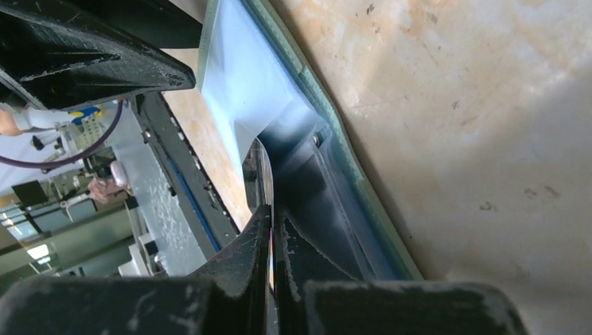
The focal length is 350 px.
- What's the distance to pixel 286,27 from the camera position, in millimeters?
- about 127 mm
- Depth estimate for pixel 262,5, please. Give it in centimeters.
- about 12.5 cm
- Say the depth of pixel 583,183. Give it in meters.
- about 0.069 m
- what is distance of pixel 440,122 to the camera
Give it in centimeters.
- about 9.0 cm
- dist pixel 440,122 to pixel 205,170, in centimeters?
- about 22.1 cm
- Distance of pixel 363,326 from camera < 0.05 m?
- yes
